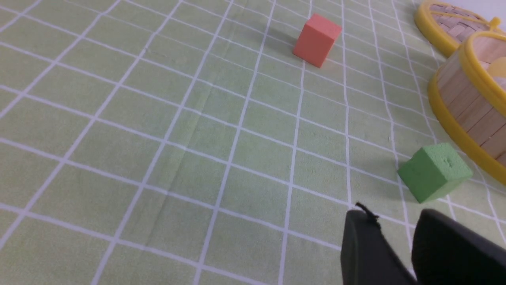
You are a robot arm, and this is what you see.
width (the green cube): 0.048 metres
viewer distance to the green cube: 0.280 metres
